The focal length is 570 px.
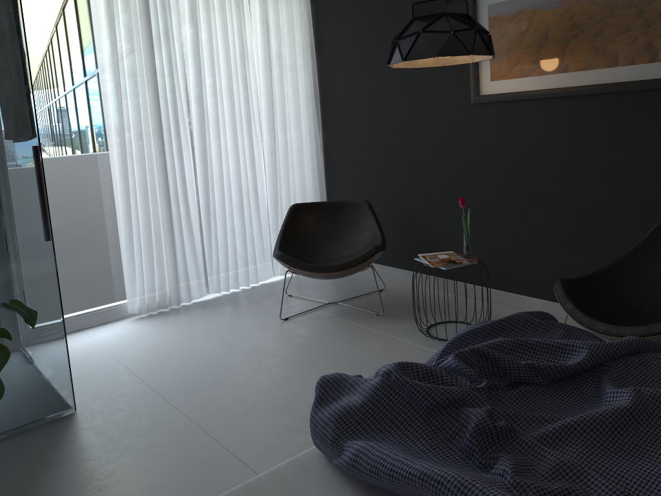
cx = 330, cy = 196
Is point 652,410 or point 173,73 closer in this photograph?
point 652,410

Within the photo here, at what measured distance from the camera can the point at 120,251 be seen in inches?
160

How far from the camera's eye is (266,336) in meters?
3.52

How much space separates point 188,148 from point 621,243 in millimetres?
2921

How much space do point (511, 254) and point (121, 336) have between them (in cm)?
257

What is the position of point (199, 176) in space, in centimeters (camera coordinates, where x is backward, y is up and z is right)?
(-432, 15, -99)

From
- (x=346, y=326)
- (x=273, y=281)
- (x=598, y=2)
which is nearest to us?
(x=598, y=2)

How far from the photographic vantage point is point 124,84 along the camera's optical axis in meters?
3.88

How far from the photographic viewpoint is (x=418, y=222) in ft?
14.0

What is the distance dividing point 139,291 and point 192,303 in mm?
420

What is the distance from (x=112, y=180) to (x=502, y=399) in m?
3.13

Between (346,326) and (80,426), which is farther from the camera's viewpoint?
(346,326)

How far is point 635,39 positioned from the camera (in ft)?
9.54

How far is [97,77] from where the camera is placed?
3.90 meters

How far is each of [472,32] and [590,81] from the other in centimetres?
75

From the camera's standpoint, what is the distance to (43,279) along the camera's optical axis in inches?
102

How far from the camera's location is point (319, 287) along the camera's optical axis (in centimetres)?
449

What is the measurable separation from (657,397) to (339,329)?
2314 mm

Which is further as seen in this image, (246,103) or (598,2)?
(246,103)

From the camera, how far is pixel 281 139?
474 centimetres

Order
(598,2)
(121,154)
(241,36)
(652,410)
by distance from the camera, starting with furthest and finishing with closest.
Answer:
1. (241,36)
2. (121,154)
3. (598,2)
4. (652,410)

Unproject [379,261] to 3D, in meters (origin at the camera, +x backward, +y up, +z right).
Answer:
(-4.65, -0.52, 0.40)

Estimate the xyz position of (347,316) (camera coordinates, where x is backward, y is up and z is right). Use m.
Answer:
(-3.78, -0.79, 0.11)
